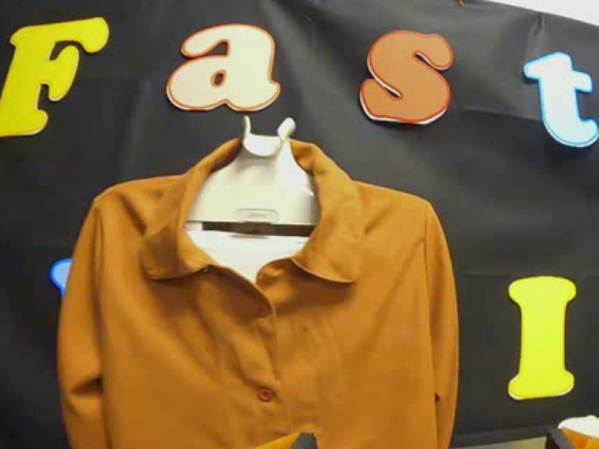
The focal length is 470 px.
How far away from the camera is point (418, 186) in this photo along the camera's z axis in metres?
0.946

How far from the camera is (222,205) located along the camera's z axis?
499 mm

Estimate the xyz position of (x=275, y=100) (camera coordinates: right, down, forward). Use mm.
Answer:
(-60, -295, 960)

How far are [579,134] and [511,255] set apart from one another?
15.57 inches

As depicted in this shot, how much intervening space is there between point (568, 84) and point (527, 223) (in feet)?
1.456

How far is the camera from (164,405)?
439mm

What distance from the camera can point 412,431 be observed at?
0.431m

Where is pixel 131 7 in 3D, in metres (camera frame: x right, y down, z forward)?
(-0.454, -0.593, 0.999)

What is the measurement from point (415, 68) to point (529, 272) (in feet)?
1.913

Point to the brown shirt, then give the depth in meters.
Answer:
(265, 380), 0.445 meters

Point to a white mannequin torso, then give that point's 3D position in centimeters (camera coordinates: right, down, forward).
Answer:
(254,197), at (-5.0, -3.2, 50.4)

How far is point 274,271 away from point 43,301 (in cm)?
68.5

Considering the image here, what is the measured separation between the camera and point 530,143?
96.7 centimetres

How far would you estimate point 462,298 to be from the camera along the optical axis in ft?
2.994

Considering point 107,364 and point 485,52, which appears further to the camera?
point 485,52

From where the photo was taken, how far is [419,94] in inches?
38.07

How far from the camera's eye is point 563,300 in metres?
0.924

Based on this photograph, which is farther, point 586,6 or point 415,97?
point 586,6
